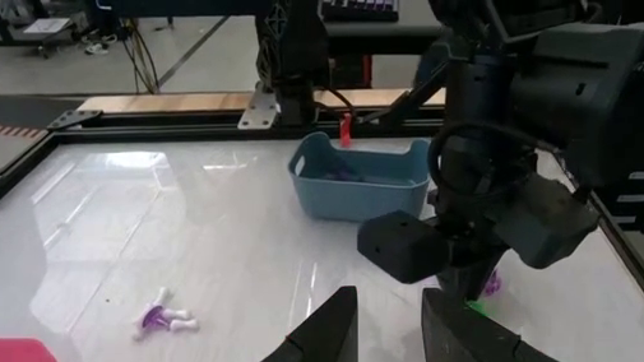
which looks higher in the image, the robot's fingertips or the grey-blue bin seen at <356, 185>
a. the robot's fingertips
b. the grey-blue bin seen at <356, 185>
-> b.
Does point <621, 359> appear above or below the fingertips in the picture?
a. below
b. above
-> a.
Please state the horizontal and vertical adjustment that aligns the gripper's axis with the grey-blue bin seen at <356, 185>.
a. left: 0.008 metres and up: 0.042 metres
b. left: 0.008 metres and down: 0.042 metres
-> b.
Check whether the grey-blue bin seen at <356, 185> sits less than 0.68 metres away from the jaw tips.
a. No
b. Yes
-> b.
